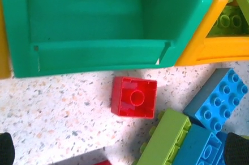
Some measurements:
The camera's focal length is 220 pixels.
How far forward along the tool axis does the small red brick at (133, 97) sit relative to the gripper's fingertips? Tell me briefly. Around 84 millimeters to go.
Need the left-right offset of the small red brick at (133, 97) wrt the fingertips. Tell me briefly. Maybe 11 millimeters to the right.
